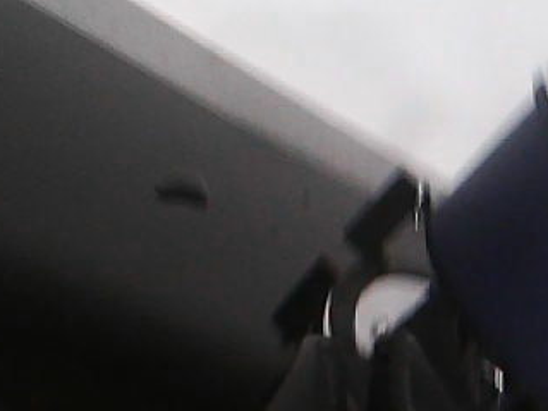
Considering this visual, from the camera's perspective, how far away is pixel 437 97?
600 millimetres

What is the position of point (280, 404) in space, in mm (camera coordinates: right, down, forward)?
(1, 20, 87)

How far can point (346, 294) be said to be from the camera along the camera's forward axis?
40.9 cm

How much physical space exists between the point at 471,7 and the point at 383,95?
0.087 m

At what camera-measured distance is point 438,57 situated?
581 millimetres

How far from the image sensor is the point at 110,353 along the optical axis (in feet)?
0.998

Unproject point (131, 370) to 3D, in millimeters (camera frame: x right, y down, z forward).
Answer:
(-48, 56, 303)

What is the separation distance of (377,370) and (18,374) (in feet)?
0.668

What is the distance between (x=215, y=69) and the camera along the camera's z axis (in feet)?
1.768

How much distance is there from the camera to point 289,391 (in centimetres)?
9.0

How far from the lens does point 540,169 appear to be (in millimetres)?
274

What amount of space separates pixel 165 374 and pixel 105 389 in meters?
0.026

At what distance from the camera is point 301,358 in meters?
0.103

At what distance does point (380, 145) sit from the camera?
603mm

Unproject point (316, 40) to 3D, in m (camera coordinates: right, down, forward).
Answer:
(0.029, -0.113, 0.573)

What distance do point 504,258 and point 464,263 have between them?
0.017 metres
